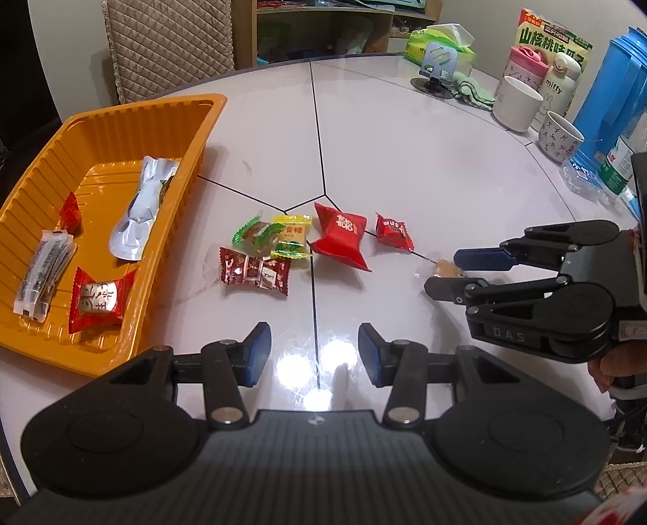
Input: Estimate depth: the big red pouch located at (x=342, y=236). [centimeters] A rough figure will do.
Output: 22 cm.
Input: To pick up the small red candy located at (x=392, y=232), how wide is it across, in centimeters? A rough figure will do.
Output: 2 cm.
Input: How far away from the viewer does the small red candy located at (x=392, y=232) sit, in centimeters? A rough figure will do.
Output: 24 cm.
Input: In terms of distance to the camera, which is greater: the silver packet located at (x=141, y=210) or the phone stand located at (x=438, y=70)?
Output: The phone stand.
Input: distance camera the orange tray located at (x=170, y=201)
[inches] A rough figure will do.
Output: 7 in.
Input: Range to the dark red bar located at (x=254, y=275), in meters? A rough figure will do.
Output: 0.21 m.
